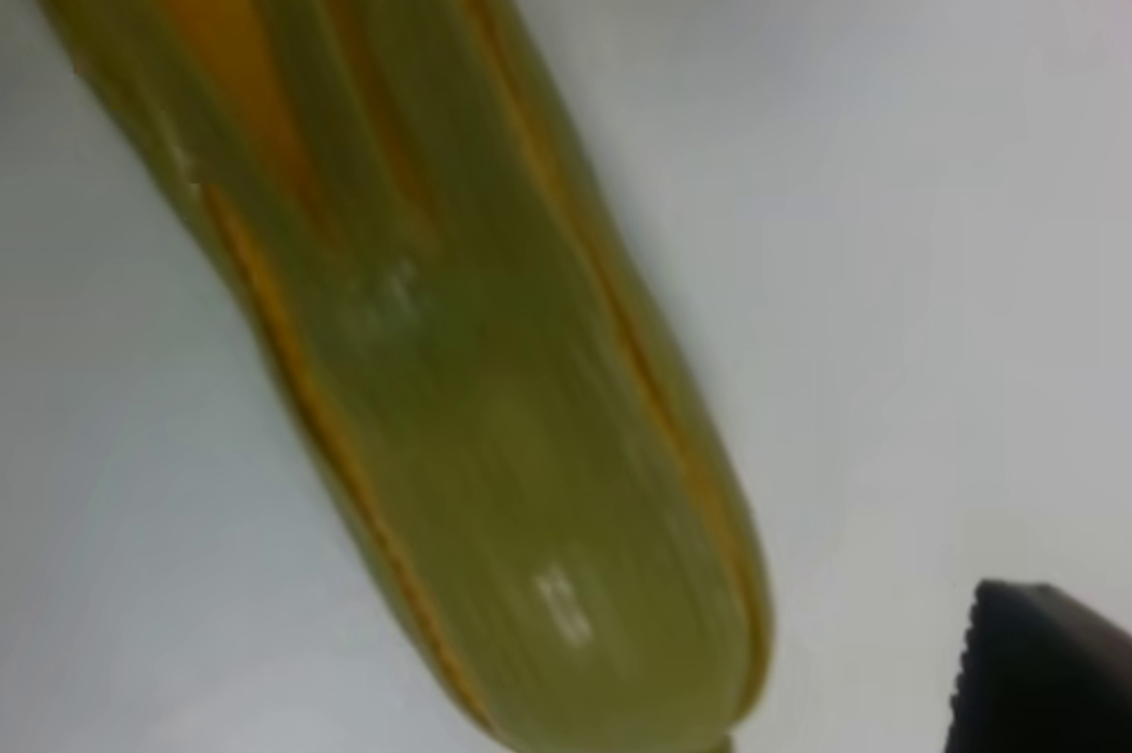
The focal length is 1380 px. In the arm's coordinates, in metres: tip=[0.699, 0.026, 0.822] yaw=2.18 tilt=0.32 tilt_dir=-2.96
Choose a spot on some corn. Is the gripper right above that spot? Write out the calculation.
Corn: at (464, 377)
Where the gripper would land: (422, 559)
Gap right in the picture ≈ 0.005 m
Gap up in the picture ≈ 0.022 m
Picture right, in the arm's axes = (cos(yaw), sin(yaw)) = (cos(2.18), sin(2.18)) = (-0.572, 0.820)
Picture up, in the arm's axes = (-sin(yaw), cos(yaw)) = (-0.820, -0.572)
Move = gap right × picture right + gap up × picture up = 0.005 × (-0.572, 0.820) + 0.022 × (-0.820, -0.572) = (-0.021, -0.008) m
Goal = tip + move = (0.699, 0.026) + (-0.021, -0.008) = (0.678, 0.018) m
Length of the move = √((-0.021)² + (-0.008)²) = 0.022 m
Lined up (within 0.02 m)? 0.022 ≥ 0.02, so no
